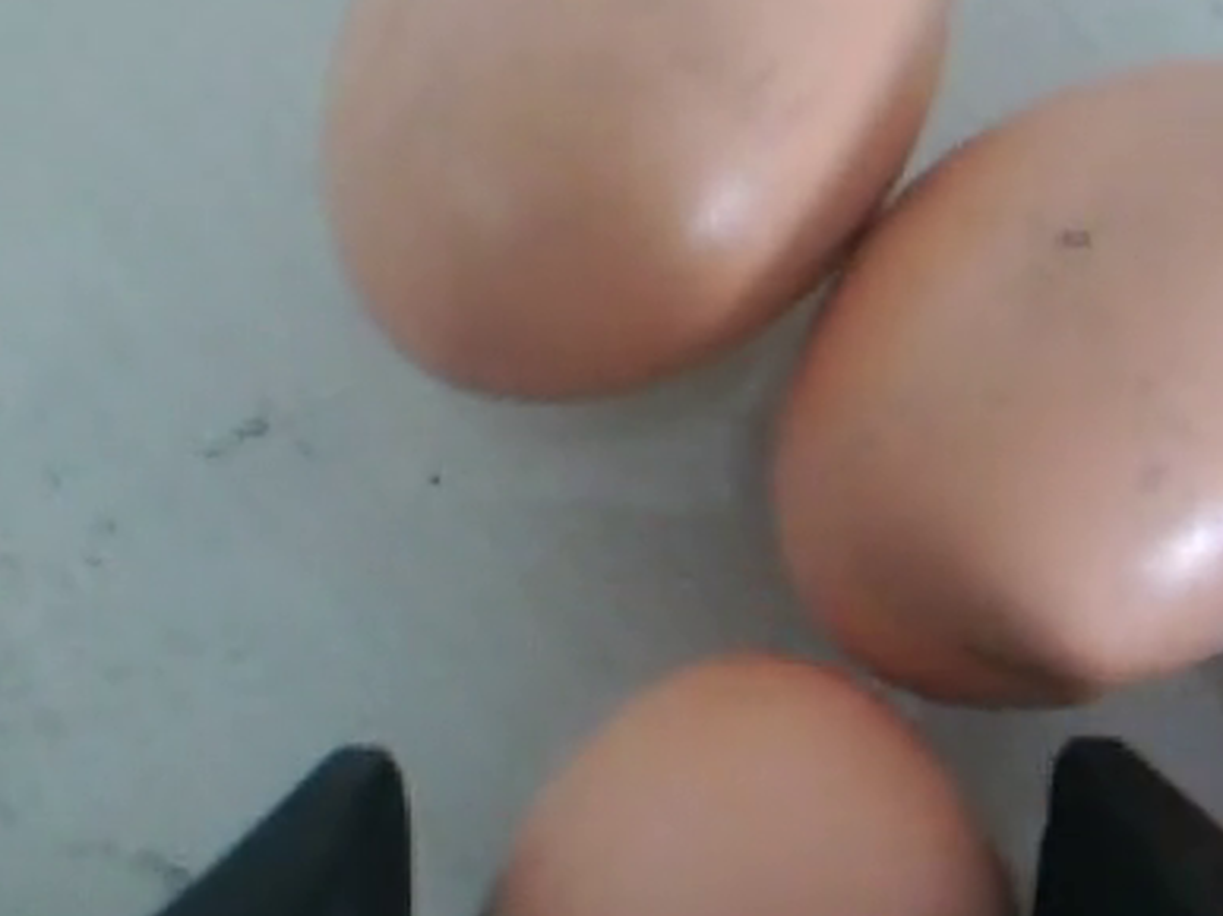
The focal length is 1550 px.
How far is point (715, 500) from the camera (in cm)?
14.3
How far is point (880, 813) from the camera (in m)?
0.100
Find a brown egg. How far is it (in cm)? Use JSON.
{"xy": [639, 58], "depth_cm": 10.6}
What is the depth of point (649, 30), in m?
0.106
